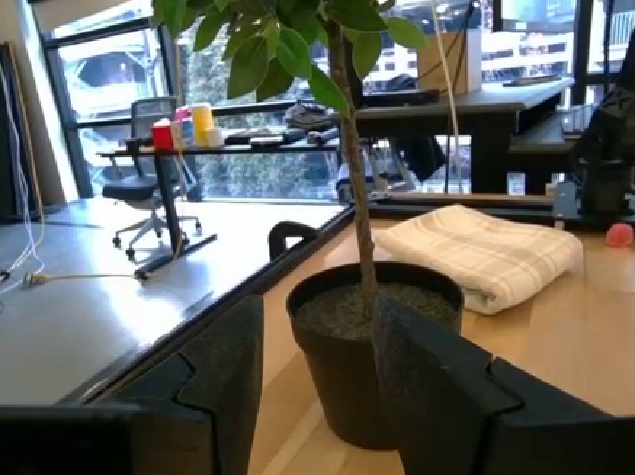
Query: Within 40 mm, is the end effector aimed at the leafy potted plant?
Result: No.
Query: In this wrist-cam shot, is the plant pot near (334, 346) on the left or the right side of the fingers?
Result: Right, as far as I can tell.
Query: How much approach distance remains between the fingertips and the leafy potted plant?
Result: 147 mm or so.
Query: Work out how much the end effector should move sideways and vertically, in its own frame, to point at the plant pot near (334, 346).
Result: Move 23 mm right and 104 mm down.
